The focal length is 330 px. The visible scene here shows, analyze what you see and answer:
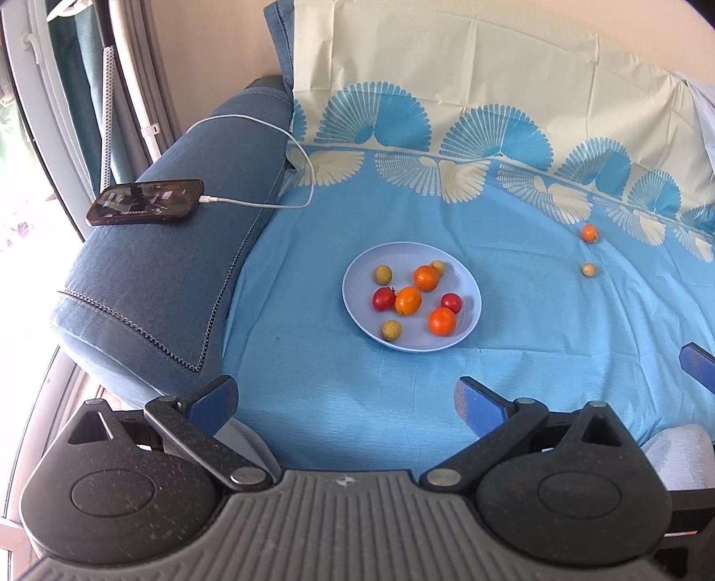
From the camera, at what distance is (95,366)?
0.898 ft

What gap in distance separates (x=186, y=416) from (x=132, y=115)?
91.3cm

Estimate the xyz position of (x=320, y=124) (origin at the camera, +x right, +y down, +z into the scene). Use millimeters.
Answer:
(-62, -377, 645)

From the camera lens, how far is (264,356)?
40.3cm

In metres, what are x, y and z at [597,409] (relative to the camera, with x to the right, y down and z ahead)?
(0.077, 0.034, 0.078)

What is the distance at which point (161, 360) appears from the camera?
0.953 feet

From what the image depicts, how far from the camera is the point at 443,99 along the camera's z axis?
1.984 ft

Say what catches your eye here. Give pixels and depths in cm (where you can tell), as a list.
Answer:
- blue sofa armrest (170, 277): 32.1 cm
- pale blue plate (362, 313): 43.7 cm
- phone (145, 207): 33.5 cm
- white charging cable (286, 133)

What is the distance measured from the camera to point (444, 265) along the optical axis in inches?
19.20

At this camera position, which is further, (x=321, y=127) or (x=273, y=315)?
(x=321, y=127)

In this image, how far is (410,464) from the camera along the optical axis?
326mm

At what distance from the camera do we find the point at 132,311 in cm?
27.6

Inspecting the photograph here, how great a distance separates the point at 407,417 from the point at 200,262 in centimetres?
29.9

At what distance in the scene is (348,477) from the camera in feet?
0.200

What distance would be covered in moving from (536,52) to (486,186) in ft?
1.165

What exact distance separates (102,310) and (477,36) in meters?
0.796

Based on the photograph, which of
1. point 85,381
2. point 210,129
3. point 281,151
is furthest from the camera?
point 85,381

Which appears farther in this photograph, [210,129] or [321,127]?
[321,127]
